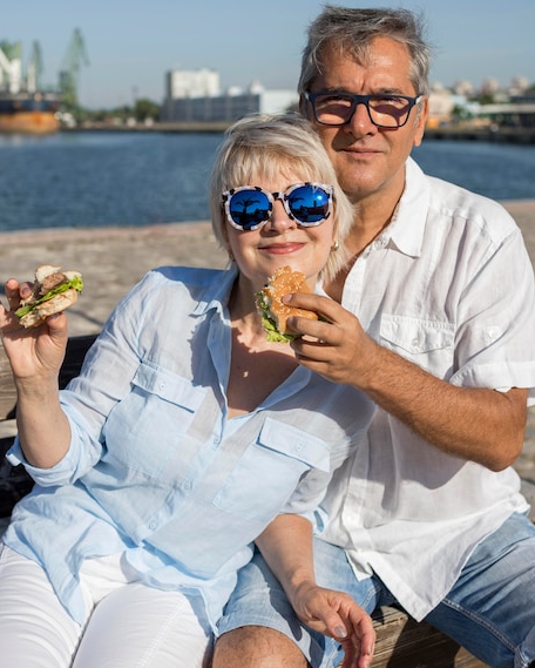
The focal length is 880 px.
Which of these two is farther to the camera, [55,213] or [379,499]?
[55,213]

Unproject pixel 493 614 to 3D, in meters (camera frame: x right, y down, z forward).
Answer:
(0.62, 0.76, 2.41)

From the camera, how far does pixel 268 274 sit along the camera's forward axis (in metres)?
2.42

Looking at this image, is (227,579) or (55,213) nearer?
(227,579)

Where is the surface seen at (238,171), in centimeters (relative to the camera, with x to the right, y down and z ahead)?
(-8, -45, 245)

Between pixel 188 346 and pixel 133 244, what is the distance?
1084 cm

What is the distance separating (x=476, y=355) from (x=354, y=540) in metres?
0.66

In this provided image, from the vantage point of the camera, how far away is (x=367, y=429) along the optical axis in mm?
2546

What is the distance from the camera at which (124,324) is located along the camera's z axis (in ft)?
8.43

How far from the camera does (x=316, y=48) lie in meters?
2.81

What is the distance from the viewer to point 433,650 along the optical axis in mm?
2687

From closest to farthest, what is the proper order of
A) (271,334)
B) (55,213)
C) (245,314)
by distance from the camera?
(271,334) < (245,314) < (55,213)

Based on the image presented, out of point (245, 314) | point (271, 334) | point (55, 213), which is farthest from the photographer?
point (55, 213)

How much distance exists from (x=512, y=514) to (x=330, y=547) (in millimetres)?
552

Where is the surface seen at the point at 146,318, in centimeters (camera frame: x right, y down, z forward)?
(-35, -4, 257)

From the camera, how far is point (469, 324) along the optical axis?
2497 mm

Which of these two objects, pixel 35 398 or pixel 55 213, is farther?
pixel 55 213

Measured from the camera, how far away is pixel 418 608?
2.53 meters

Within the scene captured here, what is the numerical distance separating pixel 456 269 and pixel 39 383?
1.21 m

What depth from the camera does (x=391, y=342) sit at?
2.60m

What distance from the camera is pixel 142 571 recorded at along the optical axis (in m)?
2.32

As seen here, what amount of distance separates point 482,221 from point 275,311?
80 centimetres

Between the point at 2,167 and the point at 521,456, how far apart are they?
187 ft
